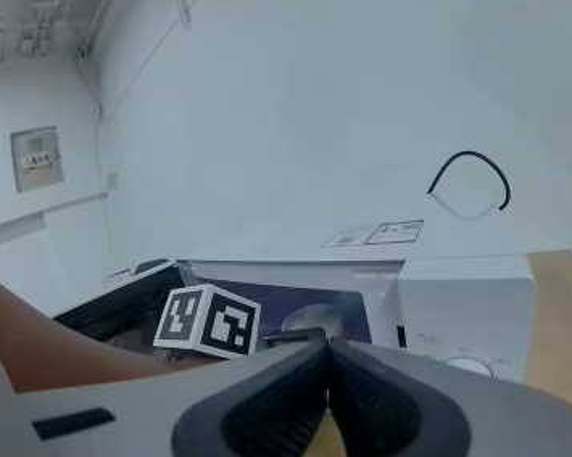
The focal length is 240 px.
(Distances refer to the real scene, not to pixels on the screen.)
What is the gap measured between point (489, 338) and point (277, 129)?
85.0 centimetres

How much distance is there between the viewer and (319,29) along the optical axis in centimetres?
62.5

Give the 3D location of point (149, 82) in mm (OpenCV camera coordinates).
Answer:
(-867, -862, 1290)

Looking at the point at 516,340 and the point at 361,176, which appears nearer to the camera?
the point at 516,340

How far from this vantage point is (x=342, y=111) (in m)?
0.669

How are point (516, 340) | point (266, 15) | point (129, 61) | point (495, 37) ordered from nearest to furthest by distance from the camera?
point (516, 340) → point (495, 37) → point (266, 15) → point (129, 61)

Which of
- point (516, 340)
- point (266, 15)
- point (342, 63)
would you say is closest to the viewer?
point (516, 340)

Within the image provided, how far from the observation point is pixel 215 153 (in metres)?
1.066

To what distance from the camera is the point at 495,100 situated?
41.0cm

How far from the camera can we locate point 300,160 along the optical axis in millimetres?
809

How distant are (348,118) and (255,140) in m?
0.388

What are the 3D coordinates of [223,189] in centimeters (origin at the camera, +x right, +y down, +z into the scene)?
(-28.6, -17.5, 109.8)

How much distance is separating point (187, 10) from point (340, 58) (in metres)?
0.952

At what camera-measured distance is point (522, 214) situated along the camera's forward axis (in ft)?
1.461

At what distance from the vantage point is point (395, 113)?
1.895ft

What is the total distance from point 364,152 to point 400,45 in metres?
0.321

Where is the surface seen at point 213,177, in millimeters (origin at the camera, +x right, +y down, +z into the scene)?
(-340, -232, 1120)

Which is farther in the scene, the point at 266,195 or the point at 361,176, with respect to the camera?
the point at 266,195

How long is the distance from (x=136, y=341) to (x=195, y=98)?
108.2cm

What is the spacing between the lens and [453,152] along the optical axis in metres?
0.516

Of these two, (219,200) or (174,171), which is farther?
(174,171)

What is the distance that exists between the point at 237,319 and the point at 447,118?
0.645 meters

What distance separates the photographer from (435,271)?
121mm
